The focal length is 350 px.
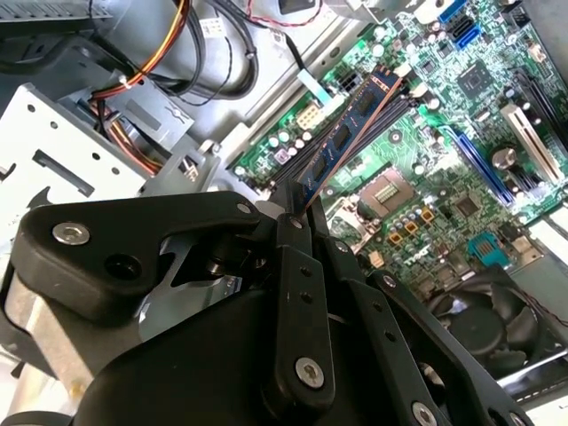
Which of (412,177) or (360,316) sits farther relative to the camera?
(412,177)

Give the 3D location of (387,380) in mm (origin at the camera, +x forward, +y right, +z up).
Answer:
(68, 20, -33)

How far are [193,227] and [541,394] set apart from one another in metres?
0.277

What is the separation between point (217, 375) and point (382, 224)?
30.1cm

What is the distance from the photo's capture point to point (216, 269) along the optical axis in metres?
0.107

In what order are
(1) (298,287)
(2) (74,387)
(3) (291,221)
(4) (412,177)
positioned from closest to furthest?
(2) (74,387), (1) (298,287), (3) (291,221), (4) (412,177)

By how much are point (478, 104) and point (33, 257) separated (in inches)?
12.48

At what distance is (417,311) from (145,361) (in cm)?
8.1

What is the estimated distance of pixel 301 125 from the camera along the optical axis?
0.284 meters

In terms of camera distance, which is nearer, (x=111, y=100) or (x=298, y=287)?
(x=298, y=287)

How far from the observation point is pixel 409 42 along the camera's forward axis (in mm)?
262

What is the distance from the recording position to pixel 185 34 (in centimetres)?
26.7

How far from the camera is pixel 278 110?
0.298 metres

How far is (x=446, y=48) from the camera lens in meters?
0.262

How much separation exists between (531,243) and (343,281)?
0.315m

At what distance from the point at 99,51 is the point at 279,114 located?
0.138m

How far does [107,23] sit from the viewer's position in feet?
0.834

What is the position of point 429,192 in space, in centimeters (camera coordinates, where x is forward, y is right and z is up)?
(32.6, 13.6, 1.9)

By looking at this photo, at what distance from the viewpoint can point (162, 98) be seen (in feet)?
0.804

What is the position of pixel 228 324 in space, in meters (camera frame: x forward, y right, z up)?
(0.074, -0.012, -0.024)

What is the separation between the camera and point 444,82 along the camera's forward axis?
0.908 ft

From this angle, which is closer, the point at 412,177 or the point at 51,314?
the point at 51,314

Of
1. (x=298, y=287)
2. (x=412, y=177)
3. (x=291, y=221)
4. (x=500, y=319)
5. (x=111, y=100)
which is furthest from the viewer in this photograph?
(x=412, y=177)
